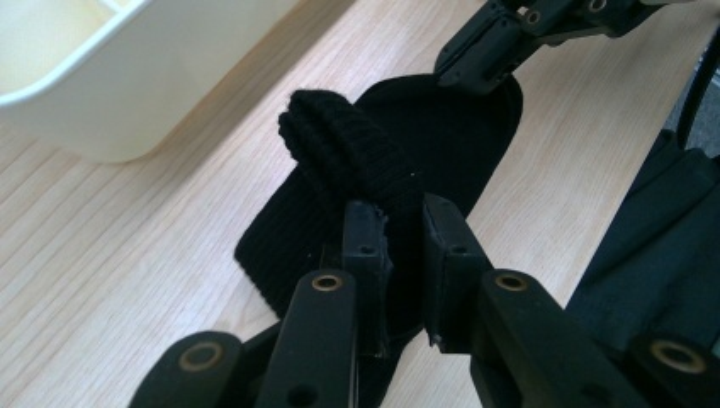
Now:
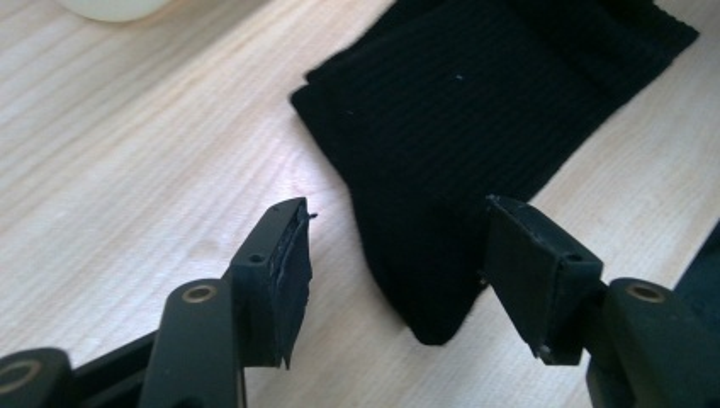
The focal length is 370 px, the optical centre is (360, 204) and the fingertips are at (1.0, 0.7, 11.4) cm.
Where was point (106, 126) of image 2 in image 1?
[130, 244]
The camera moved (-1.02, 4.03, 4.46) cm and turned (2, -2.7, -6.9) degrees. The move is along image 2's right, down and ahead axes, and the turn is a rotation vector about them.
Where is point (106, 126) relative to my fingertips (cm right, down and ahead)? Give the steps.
Same point in image 1: (130, 244)
Lens distortion: small
Without the rotation = (130, 244) rotated by (-2, 2.7, 6.9) degrees = (149, 230)
Disparity in y = 230 - 126 = 104 px
Pixels from centre = 230 - 204 = 26 px
Depth = (focal length * move down - pixels from centre * move ahead) / disparity = (370 * 4.03 - 26 * 4.46) / 104 = (1491.1 - 115.96) / 104 = 1375.14 / 104 = 13.2 cm
Right of the camera = (x - centre x) * depth / focal length = (106 - 360) * 13.2 / 370 = -9.1 cm
Down from the camera = (y - centre y) * depth / focal length = (126 - 204) * 13.2 / 370 = -2.8 cm
Offset = (right, down, depth) - fingertips = (-9.1, -2.8, 13.2) - (1.0, 0.7, 11.4) = (-10.1, -3.5, 1.8) cm
Between the fingers? no
